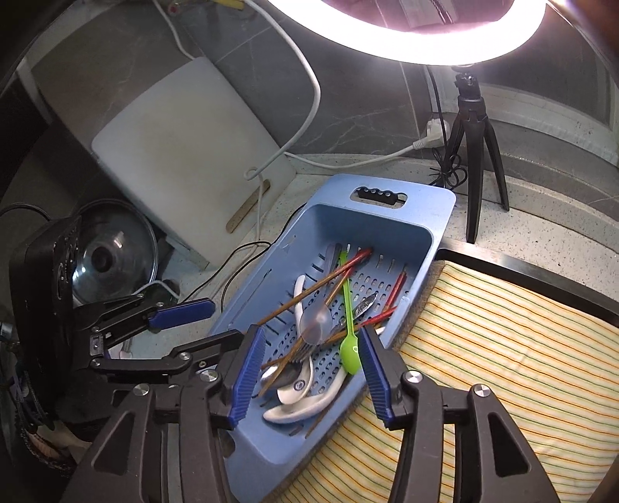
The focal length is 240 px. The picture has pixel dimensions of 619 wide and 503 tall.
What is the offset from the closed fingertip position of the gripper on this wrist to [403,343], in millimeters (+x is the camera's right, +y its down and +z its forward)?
(90, 37, 83)

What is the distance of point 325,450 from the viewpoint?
18.5 centimetres

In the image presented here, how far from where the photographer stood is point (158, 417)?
0.061 m

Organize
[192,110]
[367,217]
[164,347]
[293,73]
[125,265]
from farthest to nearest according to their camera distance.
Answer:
[125,265] → [164,347] → [192,110] → [293,73] → [367,217]

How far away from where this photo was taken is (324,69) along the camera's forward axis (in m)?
0.264

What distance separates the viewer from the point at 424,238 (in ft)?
0.726

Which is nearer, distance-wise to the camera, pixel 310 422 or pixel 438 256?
pixel 310 422

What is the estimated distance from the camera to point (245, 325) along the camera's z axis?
0.955 ft

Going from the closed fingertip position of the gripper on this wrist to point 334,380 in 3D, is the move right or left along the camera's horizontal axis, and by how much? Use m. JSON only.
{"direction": "right", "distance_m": 0.024}

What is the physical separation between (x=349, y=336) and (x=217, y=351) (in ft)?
0.481

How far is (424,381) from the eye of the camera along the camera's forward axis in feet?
0.236

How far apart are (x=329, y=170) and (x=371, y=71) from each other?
233mm

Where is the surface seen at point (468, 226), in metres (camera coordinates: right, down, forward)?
(0.206, -0.055, 0.259)

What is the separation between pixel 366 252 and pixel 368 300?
2.63 inches

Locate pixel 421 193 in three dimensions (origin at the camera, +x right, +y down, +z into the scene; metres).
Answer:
(0.124, -0.084, 0.239)

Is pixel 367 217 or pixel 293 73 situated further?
pixel 293 73

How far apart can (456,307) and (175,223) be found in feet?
1.431

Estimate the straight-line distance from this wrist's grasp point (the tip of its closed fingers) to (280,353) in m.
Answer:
0.185

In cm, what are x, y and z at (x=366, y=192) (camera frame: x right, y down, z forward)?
(6.9, -9.3, 27.8)

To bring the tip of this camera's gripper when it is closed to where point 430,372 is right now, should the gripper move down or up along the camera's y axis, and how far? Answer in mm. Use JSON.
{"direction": "down", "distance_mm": 60}

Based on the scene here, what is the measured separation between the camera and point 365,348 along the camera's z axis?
10.4 centimetres

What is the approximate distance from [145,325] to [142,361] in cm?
6.0

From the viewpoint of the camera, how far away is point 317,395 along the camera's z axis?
236 millimetres

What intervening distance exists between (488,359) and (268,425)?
0.234 m

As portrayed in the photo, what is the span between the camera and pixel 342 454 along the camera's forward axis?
17.6cm

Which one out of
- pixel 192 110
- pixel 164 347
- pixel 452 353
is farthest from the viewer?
pixel 164 347

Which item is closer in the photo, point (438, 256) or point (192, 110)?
point (438, 256)
